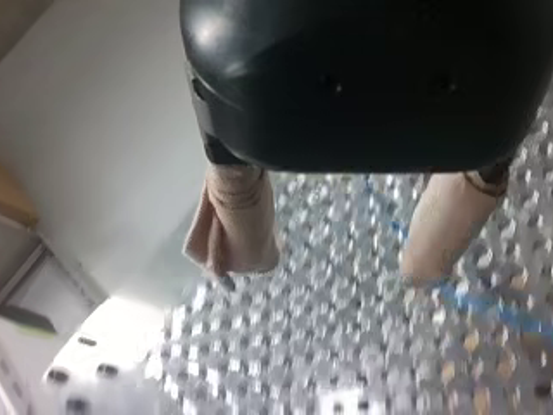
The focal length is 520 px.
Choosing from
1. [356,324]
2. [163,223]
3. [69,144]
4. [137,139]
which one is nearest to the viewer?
[356,324]

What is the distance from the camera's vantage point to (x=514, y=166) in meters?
0.28

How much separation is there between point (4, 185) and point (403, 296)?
5.191 ft

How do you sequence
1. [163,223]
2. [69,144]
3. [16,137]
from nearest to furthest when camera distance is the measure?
[163,223], [69,144], [16,137]

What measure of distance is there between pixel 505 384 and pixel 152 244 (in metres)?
1.21

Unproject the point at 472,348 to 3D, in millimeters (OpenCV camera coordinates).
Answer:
(96, 69, 249)

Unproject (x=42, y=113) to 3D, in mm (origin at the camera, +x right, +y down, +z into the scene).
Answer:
(-799, -321, 1884)

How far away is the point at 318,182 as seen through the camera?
1.111 ft

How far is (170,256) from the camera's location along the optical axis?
36.9 cm

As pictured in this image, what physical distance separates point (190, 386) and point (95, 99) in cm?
162.1

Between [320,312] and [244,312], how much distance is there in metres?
0.05

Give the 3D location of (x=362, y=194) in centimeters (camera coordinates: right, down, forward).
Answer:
(5.2, -0.8, 31.9)

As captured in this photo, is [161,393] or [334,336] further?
[161,393]

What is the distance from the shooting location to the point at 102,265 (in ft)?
4.63

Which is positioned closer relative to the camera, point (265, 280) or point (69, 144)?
point (265, 280)

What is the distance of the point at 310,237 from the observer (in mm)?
322

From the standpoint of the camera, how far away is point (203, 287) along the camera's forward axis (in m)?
0.34

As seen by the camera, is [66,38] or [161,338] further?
[66,38]

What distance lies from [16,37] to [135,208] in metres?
1.18

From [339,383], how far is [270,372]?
0.04 m

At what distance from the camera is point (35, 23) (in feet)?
7.23

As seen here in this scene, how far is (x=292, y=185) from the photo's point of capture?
1.137 ft

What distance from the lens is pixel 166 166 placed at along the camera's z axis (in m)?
1.47
